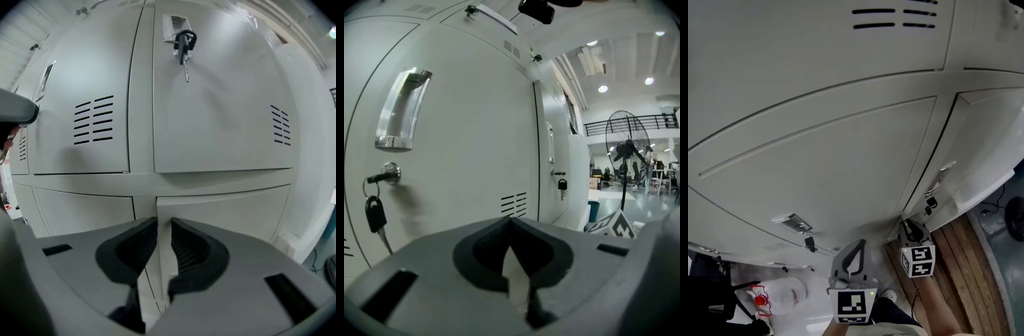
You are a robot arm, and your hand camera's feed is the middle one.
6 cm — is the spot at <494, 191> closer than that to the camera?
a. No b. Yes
a. No
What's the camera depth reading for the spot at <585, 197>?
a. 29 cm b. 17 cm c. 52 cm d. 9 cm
c. 52 cm
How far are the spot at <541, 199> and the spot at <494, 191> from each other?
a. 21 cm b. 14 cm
b. 14 cm
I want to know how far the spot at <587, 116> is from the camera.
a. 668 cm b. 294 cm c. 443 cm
c. 443 cm
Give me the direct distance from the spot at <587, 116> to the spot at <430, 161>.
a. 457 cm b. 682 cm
b. 682 cm
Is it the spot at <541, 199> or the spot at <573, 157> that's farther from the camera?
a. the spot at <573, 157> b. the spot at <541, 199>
a. the spot at <573, 157>
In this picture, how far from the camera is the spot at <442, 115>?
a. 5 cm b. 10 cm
b. 10 cm
